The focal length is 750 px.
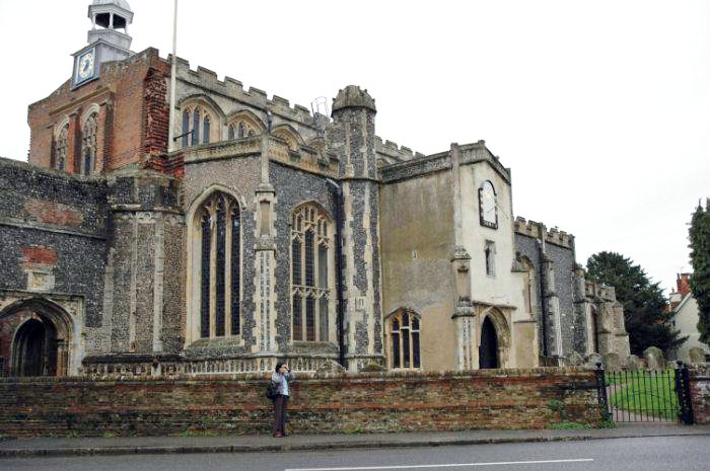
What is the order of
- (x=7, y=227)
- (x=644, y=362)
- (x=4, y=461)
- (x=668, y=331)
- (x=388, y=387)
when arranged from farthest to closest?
(x=668, y=331) → (x=644, y=362) → (x=7, y=227) → (x=388, y=387) → (x=4, y=461)

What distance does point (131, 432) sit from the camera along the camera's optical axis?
14078 mm

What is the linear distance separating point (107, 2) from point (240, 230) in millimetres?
13572

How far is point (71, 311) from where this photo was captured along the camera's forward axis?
807 inches

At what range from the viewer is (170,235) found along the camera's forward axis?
21219mm

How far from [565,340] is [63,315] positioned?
2169 cm

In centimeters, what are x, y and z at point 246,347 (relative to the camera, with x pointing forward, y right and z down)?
(1959, -281, 293)

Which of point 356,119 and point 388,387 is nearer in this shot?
point 388,387

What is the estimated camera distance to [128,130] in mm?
23844

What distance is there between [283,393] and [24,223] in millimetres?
10303

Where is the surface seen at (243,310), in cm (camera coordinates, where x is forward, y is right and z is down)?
(1989, -293, 198)

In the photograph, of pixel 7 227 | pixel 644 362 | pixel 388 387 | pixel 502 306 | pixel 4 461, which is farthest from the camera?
pixel 644 362

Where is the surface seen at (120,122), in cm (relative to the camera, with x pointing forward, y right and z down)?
(2420, -754, -365)

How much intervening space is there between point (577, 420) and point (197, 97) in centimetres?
1703

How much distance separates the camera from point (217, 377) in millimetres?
14062

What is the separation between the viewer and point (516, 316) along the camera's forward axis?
2406 cm

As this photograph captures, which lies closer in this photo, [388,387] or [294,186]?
[388,387]

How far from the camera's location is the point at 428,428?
13.5 metres

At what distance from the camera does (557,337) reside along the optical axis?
30.6 metres

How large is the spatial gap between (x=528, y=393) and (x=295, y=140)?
17935 mm

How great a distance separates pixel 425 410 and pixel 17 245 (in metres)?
12.1

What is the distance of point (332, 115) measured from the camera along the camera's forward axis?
76.7 feet

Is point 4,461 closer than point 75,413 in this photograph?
Yes
